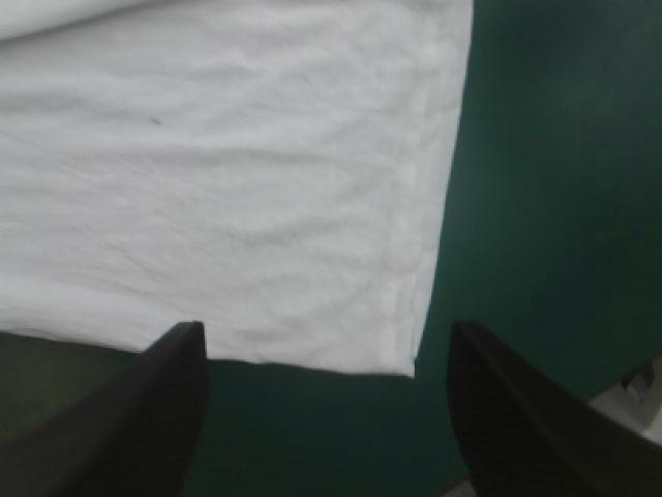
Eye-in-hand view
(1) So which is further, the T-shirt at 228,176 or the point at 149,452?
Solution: The T-shirt at 228,176.
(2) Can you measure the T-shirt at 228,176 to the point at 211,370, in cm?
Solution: 10.9cm.
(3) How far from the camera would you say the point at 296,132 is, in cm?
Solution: 29.1cm.
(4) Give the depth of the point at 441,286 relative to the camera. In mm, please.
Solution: 302mm.
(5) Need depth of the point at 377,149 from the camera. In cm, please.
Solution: 29.7cm.
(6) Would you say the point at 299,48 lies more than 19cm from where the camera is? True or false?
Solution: True.
